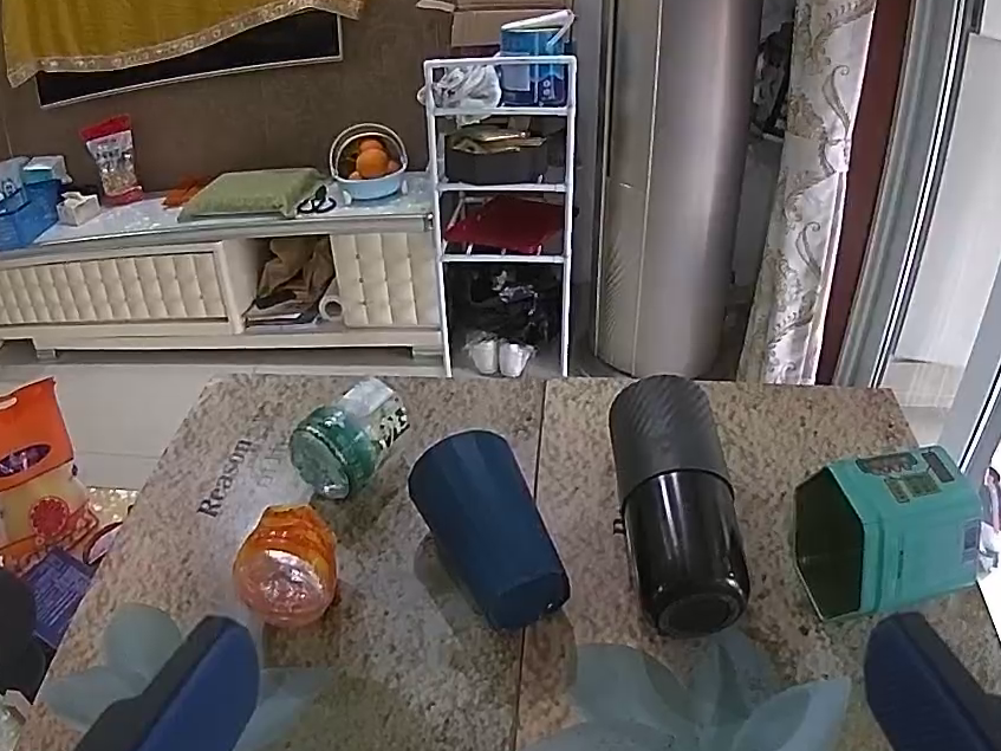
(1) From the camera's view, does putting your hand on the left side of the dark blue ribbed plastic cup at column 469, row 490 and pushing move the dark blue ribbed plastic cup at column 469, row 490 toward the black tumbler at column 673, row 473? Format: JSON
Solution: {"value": "yes"}
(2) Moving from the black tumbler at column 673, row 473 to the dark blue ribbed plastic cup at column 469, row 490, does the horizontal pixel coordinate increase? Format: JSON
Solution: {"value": "no"}
